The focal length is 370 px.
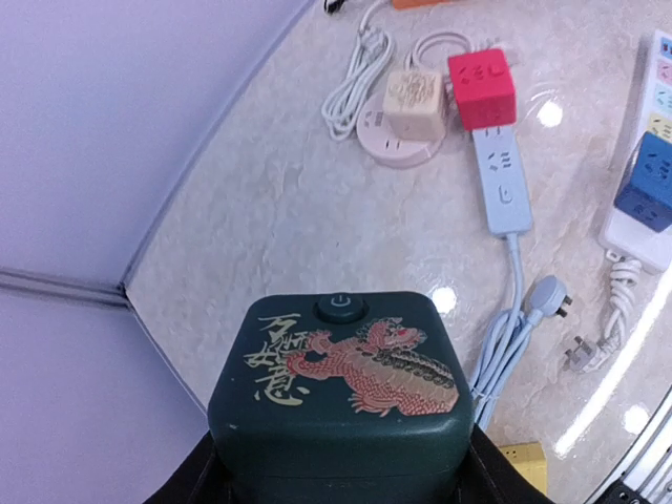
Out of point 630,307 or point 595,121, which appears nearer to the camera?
point 630,307

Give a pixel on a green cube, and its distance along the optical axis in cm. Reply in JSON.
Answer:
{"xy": [341, 383], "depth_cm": 7.0}

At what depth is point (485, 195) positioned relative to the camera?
1.127 feet

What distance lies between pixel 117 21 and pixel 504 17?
0.521m

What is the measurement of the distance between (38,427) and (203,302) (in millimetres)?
288

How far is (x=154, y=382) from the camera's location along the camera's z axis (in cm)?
51.0

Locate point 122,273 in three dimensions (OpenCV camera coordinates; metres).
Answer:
(-0.398, 0.039, 0.608)

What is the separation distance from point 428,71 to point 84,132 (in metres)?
0.461

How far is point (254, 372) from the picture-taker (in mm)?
74

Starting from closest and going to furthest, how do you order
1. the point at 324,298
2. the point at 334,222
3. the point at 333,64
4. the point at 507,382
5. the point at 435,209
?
the point at 324,298 → the point at 507,382 → the point at 435,209 → the point at 334,222 → the point at 333,64

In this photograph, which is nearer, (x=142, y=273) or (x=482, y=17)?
(x=482, y=17)

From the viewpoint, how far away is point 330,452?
2.48 inches

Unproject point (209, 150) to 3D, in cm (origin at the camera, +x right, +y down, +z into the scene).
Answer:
(-20.7, -16.5, 56.4)

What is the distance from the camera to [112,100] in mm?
432

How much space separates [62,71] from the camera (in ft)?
1.154

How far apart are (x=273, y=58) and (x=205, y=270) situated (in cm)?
35.9

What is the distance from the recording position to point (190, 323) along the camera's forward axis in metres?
0.507

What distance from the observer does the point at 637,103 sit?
0.999ft
